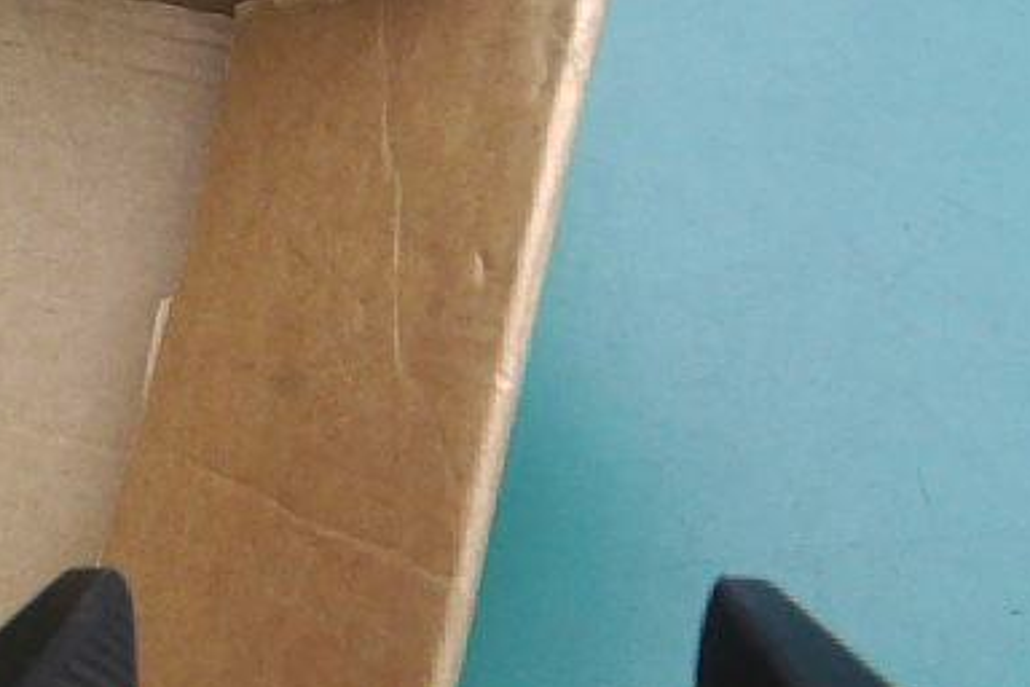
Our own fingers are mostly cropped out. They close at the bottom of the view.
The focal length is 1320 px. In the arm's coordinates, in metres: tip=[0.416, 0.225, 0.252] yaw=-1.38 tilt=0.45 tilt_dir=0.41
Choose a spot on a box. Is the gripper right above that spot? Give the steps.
Box: at (30, 181)
Where the gripper would land: (442, 609)
Offset right in the image: about -0.091 m
Offset up in the image: about 0.071 m
Image right, in the arm's axes = (cos(yaw), sin(yaw)) = (cos(-1.38), sin(-1.38)) = (0.190, -0.982)
Image up, in the arm's axes = (-sin(yaw), cos(yaw)) = (0.982, 0.190)
Move = offset right * image right + offset up * image up = -0.091 * (0.190, -0.982) + 0.071 * (0.982, 0.190) = (0.052, 0.103) m
New position = tip + move = (0.416, 0.225) + (0.052, 0.103) = (0.468, 0.328) m
Distance to move = sqrt(0.052^2 + 0.103^2) = 0.115 m
Lined up (within 0.02 m)? 0.115 >= 0.02, so no
